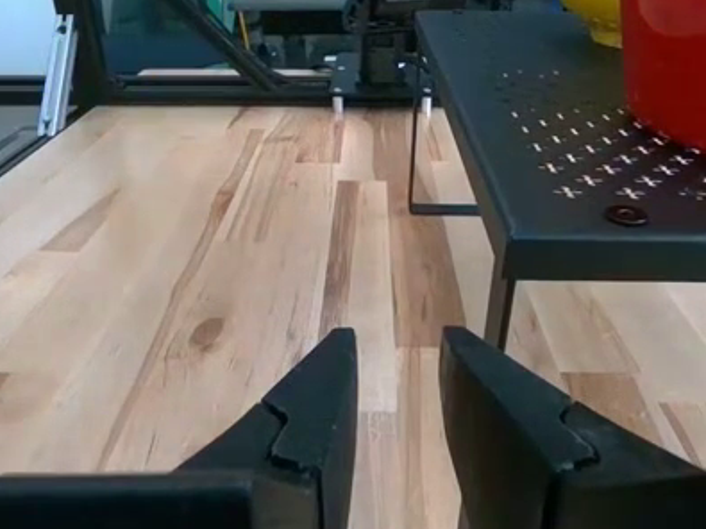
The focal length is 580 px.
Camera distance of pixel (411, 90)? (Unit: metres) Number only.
0.718
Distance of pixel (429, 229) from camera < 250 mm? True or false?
false
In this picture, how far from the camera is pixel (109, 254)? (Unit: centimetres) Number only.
41.9
